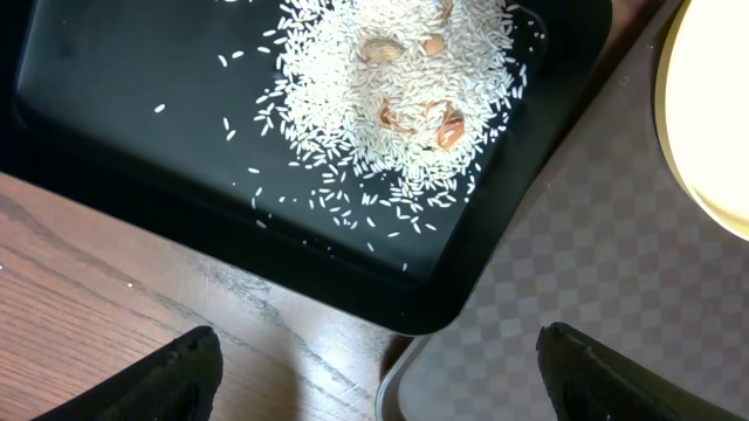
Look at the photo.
If I wanted my jaws lined up with the black tray at (x=115, y=57), how far would I slide sideways?
A. 13.6 centimeters left B. 13.6 centimeters right
A

Please tell me how far I should go up or down in the gripper's own frame to center on the black tray at (x=115, y=57).
A. 5.8 centimeters down B. 5.8 centimeters up
B

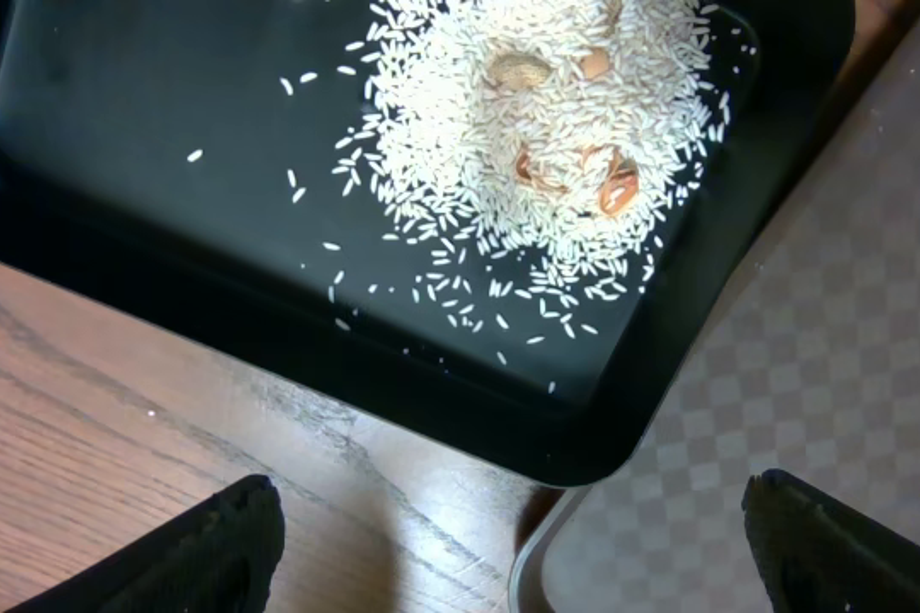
If I wanted my jaws lined up with the black tray at (x=167, y=257), how far would I slide sideways?
A. 12.9 centimeters right B. 12.9 centimeters left
B

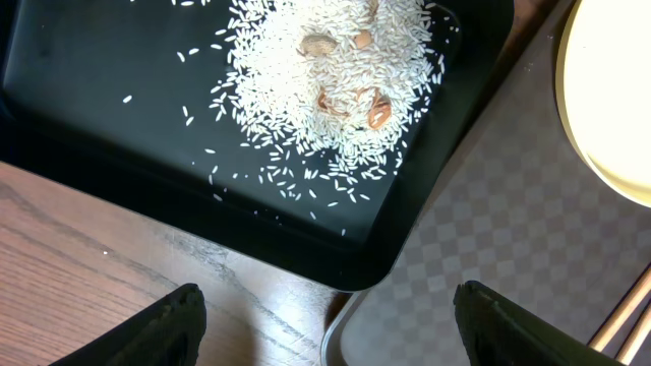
If I wanted my jaws lined up with the black tray at (x=89, y=50), how far would I slide sideways?
A. 14.3 centimeters right B. 14.3 centimeters left
B

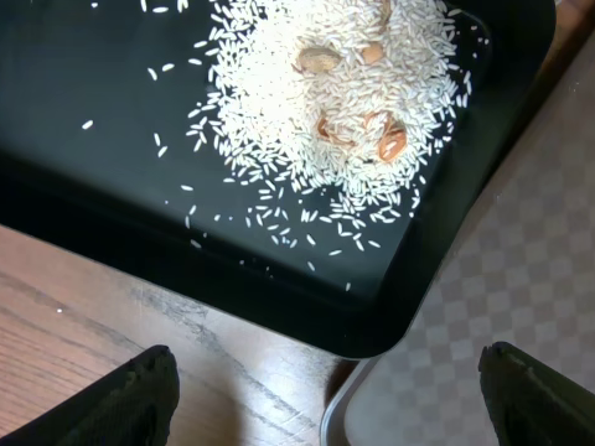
If I wanted my jaws lined up with the black tray at (x=52, y=60), how far would I slide sideways?
A. 13.5 centimeters left B. 13.5 centimeters right
A

